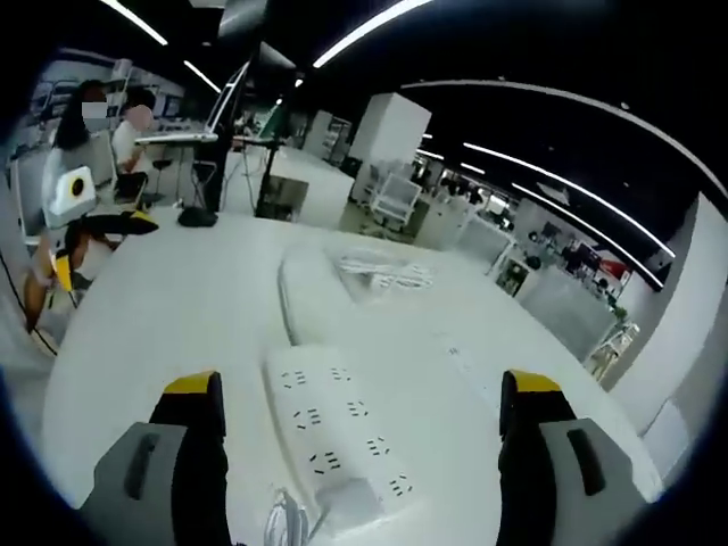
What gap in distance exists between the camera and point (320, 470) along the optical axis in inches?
5.54

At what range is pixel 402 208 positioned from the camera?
2.989 m

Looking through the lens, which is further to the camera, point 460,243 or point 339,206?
point 339,206

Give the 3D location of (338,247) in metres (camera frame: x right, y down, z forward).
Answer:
(-0.062, -0.064, 0.612)

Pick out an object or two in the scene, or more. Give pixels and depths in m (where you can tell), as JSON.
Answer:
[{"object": "power strip", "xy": [330, 438], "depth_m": 0.168}, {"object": "white worktop", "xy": [171, 330], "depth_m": 0.221}, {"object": "coiled white cable", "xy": [387, 270]}]

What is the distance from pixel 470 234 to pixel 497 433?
1.644 meters

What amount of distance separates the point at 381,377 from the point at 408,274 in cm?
26.7

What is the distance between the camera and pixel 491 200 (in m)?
4.152

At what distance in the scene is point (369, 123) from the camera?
145.53 inches

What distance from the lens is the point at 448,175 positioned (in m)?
4.378

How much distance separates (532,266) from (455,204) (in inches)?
61.78

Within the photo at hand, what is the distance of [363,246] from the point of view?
0.676m

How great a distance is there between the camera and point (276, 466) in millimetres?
151

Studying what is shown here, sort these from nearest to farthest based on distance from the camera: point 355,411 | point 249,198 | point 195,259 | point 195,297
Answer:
point 355,411
point 195,297
point 195,259
point 249,198

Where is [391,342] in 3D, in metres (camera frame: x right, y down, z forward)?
(0.045, 0.110, 0.361)

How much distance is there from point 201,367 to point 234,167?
5.903 ft

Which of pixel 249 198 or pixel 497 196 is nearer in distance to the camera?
pixel 249 198

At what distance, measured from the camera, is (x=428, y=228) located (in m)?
2.920
